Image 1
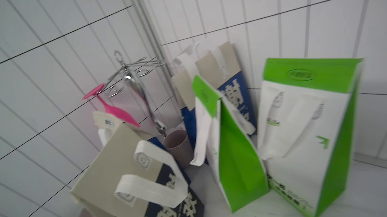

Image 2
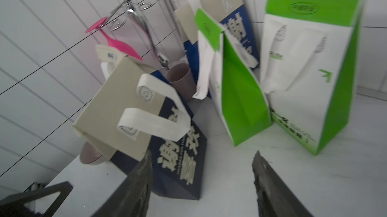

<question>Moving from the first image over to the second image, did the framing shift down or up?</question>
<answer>down</answer>
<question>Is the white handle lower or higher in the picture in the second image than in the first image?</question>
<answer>higher</answer>
